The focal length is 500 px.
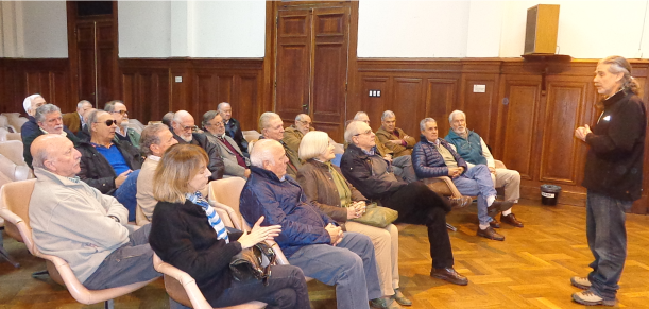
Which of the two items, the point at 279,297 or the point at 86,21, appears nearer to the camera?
the point at 279,297

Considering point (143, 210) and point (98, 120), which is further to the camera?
point (98, 120)

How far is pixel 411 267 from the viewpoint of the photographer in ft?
13.0

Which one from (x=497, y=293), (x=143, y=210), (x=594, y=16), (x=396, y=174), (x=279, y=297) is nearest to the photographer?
(x=279, y=297)

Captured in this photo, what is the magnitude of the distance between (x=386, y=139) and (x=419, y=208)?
2.46 meters

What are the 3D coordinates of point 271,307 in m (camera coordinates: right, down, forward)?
(-0.24, 0.70, 2.30)

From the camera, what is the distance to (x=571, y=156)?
6324 mm

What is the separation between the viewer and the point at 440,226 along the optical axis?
11.7 feet

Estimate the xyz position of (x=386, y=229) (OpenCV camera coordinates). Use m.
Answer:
(0.39, 0.48, 3.21)

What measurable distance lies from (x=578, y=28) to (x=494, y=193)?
2.86m

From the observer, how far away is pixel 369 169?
3.78m

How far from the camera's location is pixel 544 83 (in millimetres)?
6301

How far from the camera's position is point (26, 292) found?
3271mm

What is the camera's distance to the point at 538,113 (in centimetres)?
644

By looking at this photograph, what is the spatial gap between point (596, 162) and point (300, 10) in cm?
546

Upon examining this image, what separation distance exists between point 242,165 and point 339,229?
236cm

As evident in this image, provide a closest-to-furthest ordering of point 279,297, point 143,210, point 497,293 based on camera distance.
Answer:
1. point 279,297
2. point 143,210
3. point 497,293

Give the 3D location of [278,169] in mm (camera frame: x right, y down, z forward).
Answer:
(-255, 83, 2803)

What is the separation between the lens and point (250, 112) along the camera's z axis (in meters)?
8.30

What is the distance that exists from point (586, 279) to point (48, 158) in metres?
3.61

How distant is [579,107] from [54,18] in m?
9.28

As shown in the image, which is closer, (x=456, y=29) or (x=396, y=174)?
(x=396, y=174)

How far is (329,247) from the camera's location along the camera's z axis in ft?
8.93
